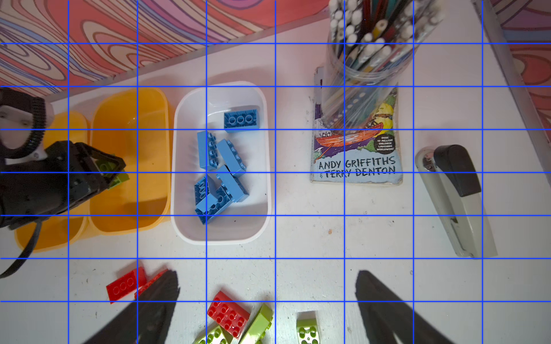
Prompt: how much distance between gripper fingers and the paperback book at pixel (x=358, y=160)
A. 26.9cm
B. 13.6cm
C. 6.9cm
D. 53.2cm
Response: A

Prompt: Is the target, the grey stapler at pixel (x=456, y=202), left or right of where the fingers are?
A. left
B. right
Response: B

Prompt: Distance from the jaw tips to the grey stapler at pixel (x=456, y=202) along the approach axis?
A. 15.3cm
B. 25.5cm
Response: A

